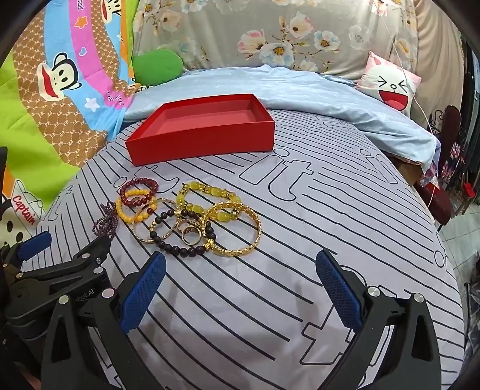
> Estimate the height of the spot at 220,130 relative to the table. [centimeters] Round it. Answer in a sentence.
Its height is 4 centimeters.
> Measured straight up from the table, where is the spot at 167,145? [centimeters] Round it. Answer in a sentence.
Its height is 3 centimeters.
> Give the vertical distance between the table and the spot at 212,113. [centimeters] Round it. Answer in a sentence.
Its height is 0 centimeters.
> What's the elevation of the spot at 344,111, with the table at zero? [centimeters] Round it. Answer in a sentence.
It's 2 centimeters up.
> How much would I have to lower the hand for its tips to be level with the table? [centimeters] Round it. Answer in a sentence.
The drop is 3 centimeters.
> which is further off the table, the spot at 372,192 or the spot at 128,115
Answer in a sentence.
The spot at 128,115 is higher.
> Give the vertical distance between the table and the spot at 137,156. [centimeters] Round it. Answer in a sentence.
Its height is 2 centimeters.
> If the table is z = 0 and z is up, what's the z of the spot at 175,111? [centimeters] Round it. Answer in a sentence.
Its height is 2 centimeters.
